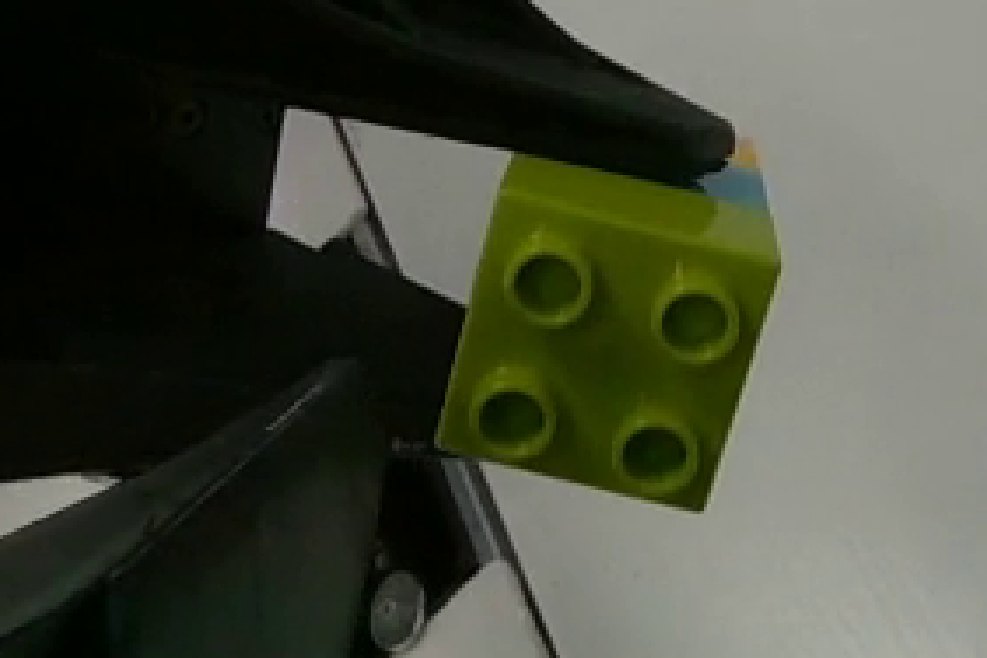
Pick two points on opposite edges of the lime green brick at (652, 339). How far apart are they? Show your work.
Physical span ≈ 2.8 cm
Edge pixels: (475, 296), (750, 363)
Span in pixels = √((750 − 475)² + (363 − 296)²) = 283 px
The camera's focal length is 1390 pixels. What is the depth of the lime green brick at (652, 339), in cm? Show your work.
Depth = focal length × physical span / span in pixels = 1390 × 2.8 / 283 = 13.8 cm
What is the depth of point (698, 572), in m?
0.451
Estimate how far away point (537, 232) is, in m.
0.139
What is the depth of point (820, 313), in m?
0.457
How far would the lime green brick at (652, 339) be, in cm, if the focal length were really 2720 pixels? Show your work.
Depth = focal length × physical span / span in pixels = 2720 × 2.8 / 283 = 26.9 cm
